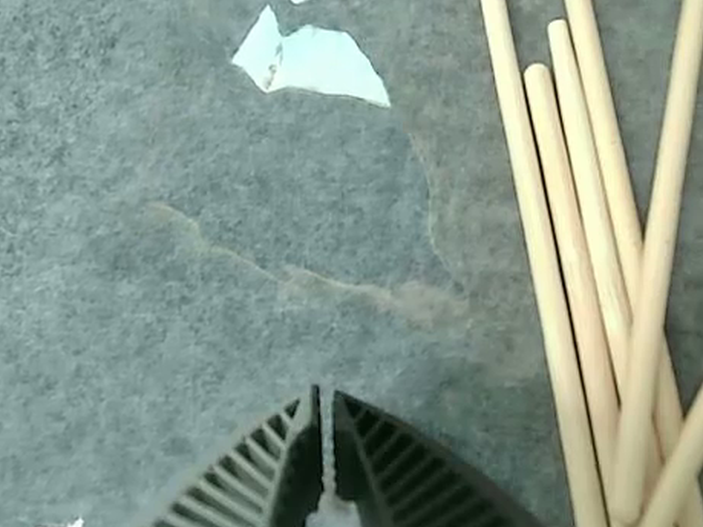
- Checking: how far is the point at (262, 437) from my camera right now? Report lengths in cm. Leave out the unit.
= 11.5
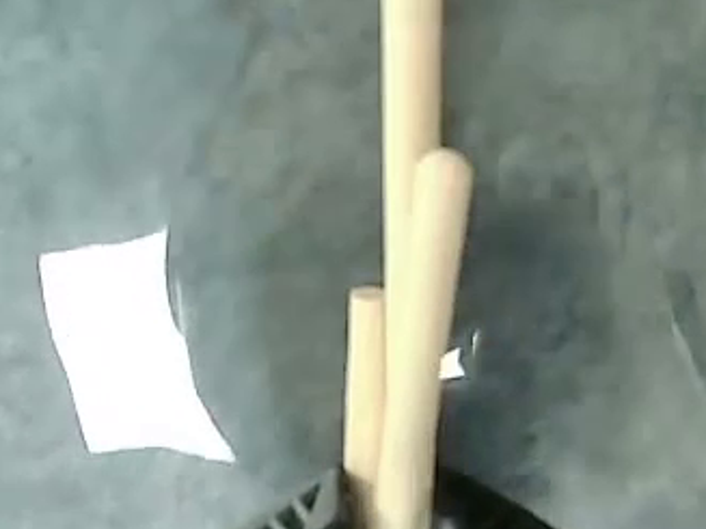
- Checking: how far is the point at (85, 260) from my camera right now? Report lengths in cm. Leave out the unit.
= 10.5
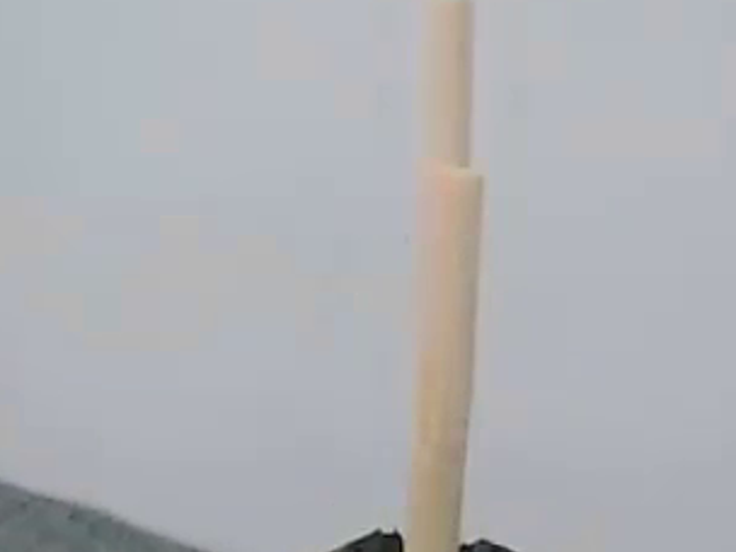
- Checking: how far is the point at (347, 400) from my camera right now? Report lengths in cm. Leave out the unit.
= 44.7
